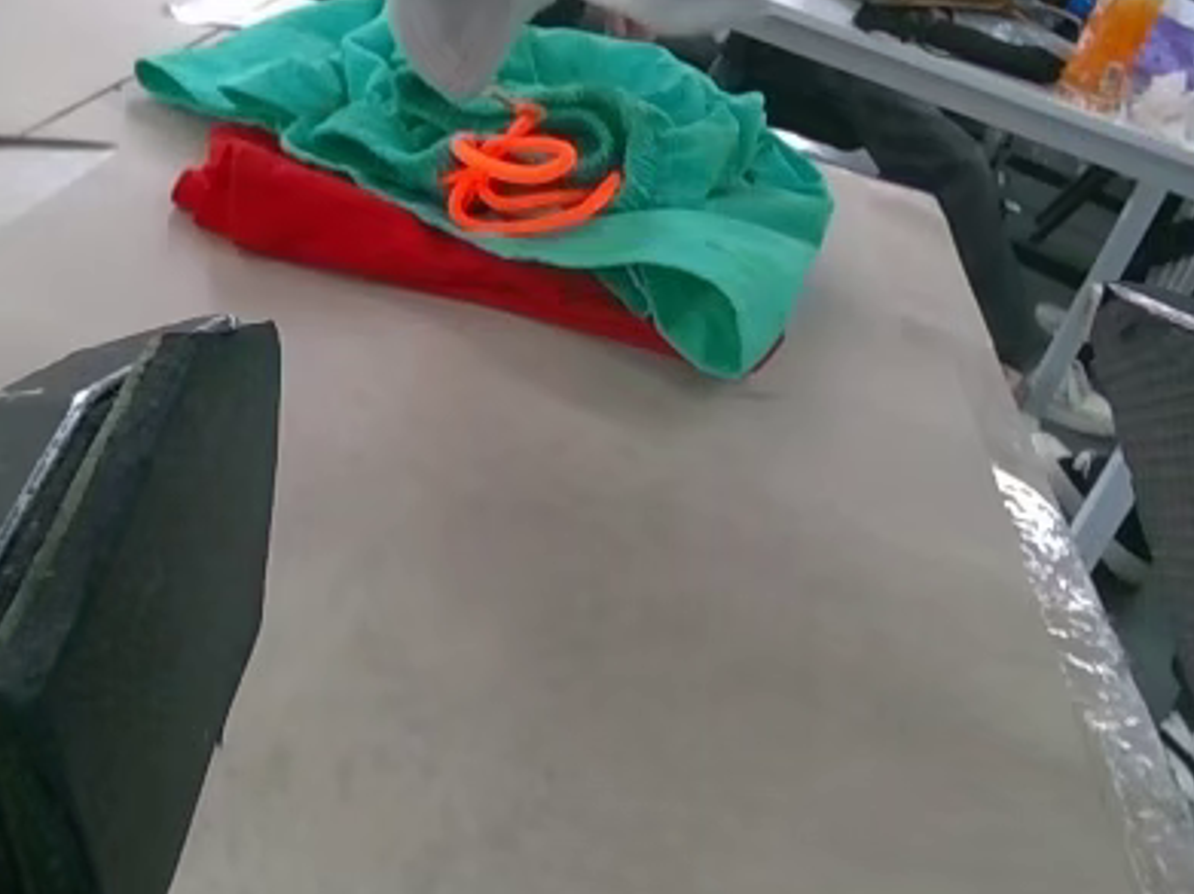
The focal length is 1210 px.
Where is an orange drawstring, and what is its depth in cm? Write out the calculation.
Position in the image: (508, 163)
Edge pixels: (454, 216), (574, 149)
Apparent size = sqrt((574 - 454)^2 + (216 - 149)^2) = 137 px
Actual size ≈ 4.7 cm
Distance from the camera = focal length * actual size / apparent size = 1210 * 4.7 / 137 = 41.5 cm
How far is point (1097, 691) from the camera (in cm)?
32.0
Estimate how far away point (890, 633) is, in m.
0.319
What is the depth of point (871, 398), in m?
0.445
